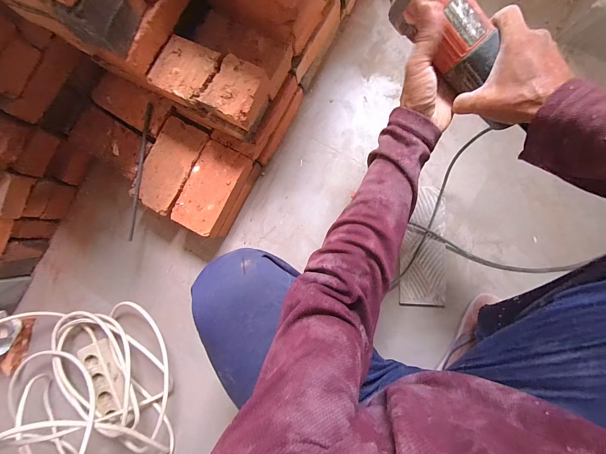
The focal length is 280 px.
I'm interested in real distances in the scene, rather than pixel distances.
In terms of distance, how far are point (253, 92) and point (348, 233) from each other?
1.019 feet

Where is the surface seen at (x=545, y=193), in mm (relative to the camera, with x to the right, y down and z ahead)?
(509, -70, 586)

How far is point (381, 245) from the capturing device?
32.5 cm

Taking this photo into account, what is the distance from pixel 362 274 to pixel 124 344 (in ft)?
1.907

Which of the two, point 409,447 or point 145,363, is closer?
point 409,447

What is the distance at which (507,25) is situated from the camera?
0.291m

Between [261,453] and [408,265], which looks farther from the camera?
[408,265]

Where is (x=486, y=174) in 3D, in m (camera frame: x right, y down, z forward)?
(0.396, -0.115, 0.603)

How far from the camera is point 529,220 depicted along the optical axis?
598 mm

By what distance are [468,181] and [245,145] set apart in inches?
19.11

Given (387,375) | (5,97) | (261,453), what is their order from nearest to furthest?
(261,453)
(387,375)
(5,97)

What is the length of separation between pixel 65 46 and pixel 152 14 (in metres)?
0.243

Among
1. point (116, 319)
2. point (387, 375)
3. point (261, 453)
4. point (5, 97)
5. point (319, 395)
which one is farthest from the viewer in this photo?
point (116, 319)

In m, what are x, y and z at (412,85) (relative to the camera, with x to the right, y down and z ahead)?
(0.123, -0.161, 0.315)

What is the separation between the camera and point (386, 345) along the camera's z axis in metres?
0.632

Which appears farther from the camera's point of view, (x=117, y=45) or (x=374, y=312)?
(x=117, y=45)

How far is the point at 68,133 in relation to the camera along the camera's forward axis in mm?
645

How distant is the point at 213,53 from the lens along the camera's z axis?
49.0cm

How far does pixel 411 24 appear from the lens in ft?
1.020

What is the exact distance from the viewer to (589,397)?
277 mm

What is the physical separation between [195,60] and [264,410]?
0.542 m

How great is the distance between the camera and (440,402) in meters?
0.264

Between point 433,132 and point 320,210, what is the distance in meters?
0.341
